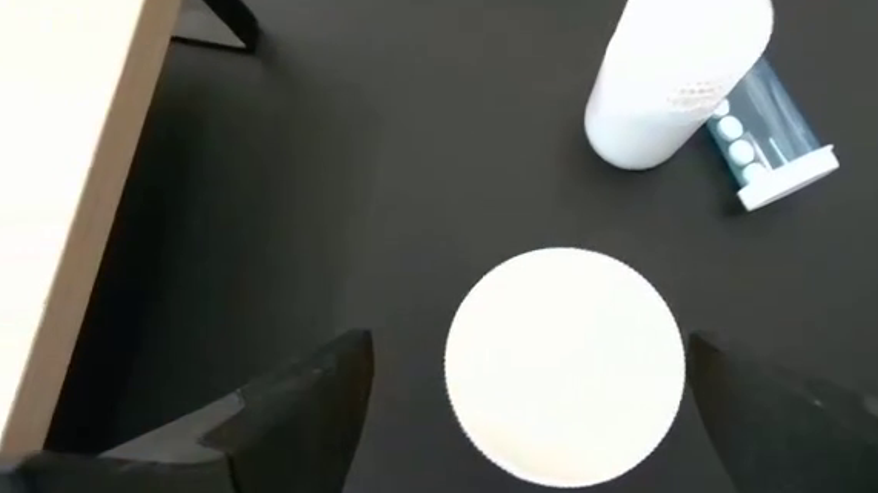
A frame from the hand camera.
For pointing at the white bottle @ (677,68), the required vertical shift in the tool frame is up.
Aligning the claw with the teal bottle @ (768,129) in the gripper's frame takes 74 mm right and 43 mm up.
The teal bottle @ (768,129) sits 103 mm from the gripper's fingertips.
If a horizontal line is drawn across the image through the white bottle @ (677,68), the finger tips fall below it.
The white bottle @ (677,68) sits 71 mm from the gripper's fingertips.
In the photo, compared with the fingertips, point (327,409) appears lower.
